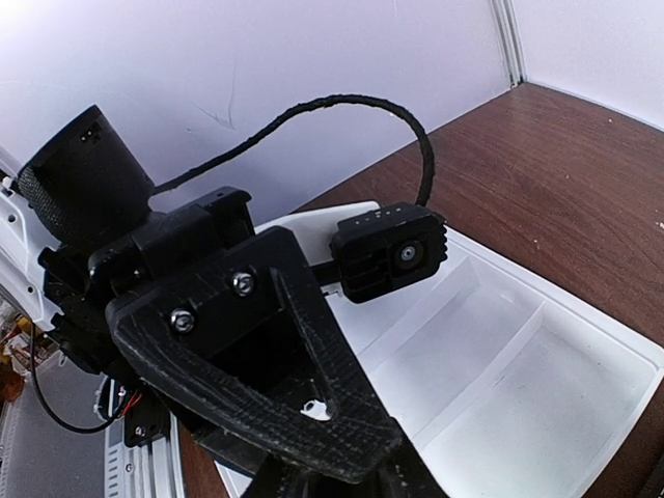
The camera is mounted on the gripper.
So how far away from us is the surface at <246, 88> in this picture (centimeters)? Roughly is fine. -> Roughly 45cm from the viewpoint.
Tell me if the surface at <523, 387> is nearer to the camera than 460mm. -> yes
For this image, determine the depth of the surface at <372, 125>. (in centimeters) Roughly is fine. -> About 53cm.
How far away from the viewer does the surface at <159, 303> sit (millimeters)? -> I'd say 93mm.
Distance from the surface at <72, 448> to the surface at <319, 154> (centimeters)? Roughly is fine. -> I get 57cm.
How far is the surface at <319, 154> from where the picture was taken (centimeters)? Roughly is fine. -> The surface at <319, 154> sits about 52cm away.
